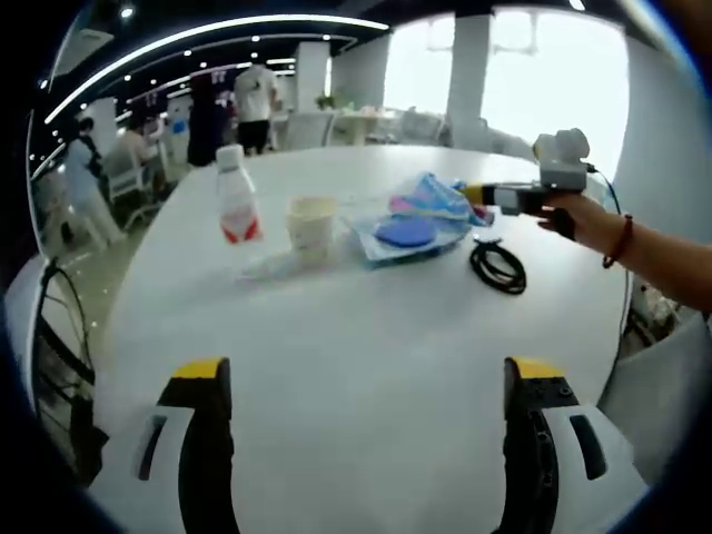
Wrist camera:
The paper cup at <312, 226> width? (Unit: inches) Approximately 2.3 in
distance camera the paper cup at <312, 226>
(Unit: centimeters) Approximately 28.1 cm
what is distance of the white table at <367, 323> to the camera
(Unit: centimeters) Approximately 26.0 cm
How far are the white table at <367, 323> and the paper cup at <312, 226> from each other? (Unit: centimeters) Approximately 13.2 cm
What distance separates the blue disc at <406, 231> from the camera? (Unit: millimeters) Approximately 396 mm
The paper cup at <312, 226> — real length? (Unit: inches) Approximately 3.5 in
